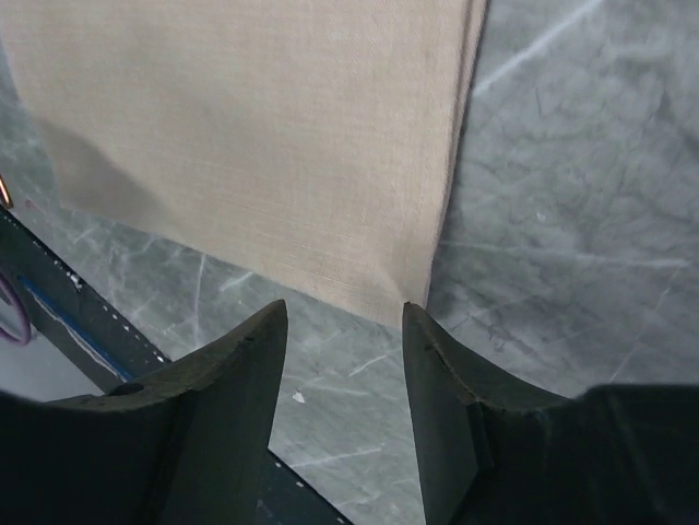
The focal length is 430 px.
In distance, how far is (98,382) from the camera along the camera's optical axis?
1.328 feet

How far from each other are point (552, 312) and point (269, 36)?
0.514ft

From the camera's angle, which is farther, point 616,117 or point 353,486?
point 353,486

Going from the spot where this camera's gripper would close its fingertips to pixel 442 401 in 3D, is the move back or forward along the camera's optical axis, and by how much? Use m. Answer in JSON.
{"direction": "back", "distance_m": 0.071}

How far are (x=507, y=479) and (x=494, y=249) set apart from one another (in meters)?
0.121

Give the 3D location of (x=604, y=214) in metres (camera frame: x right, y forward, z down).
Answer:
(0.082, 0.142, -0.015)

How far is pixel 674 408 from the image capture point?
3.3 cm

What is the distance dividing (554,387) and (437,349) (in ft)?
0.344

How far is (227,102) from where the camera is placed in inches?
7.81

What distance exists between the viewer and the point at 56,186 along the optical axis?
293mm

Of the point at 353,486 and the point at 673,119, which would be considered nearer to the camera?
the point at 673,119

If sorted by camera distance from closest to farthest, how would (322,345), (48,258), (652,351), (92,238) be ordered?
(652,351) → (322,345) → (92,238) → (48,258)

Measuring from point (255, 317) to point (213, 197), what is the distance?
12.6 cm

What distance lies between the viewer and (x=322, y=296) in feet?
0.723

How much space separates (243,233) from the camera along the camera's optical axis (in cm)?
23.2

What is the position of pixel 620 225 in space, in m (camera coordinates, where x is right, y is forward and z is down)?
(0.087, 0.141, -0.011)

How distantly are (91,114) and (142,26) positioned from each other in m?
0.081

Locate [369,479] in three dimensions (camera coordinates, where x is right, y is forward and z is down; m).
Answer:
(0.007, 0.265, 0.136)

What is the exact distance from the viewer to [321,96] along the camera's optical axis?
17.3cm

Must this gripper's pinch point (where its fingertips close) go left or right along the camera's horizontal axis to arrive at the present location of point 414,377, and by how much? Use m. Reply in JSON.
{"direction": "right", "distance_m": 0.021}

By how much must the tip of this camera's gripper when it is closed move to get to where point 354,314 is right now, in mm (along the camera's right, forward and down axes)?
(4, 66, 9)

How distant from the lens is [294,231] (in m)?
0.212

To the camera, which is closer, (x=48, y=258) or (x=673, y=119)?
(x=673, y=119)

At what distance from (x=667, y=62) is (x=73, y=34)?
0.273 meters

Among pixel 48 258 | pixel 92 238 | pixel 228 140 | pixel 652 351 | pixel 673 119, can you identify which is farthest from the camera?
pixel 48 258

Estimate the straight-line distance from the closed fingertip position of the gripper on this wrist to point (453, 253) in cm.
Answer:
5.5

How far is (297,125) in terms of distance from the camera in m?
0.184
